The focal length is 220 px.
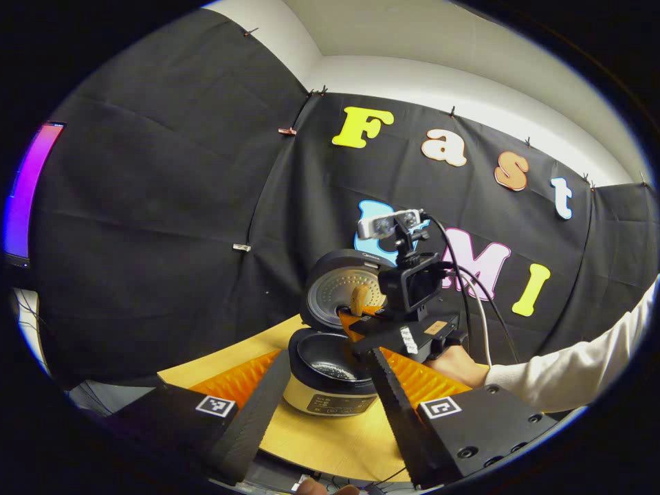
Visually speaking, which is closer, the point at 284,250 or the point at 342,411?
the point at 342,411

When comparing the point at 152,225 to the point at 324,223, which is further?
the point at 324,223

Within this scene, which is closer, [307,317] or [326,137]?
[307,317]

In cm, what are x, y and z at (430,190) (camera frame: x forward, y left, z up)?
(98.1, -48.6, 32.2)

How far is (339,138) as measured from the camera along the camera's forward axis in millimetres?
1141

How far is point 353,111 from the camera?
3.642ft

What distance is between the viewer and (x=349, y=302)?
0.53 metres

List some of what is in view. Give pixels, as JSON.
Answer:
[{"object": "rice cooker", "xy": [329, 375]}]

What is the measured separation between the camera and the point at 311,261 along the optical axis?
1.10m

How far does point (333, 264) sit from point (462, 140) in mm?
1101

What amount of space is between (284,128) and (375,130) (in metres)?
0.51

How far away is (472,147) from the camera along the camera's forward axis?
2.936 ft

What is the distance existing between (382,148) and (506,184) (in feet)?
2.29

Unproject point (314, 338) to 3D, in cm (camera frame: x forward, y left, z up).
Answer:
(49.2, 3.9, -24.6)

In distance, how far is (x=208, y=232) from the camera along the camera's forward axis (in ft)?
2.77

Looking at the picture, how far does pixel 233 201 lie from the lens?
934mm

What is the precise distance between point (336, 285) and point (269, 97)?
3.650ft

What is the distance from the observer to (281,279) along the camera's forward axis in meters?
1.12
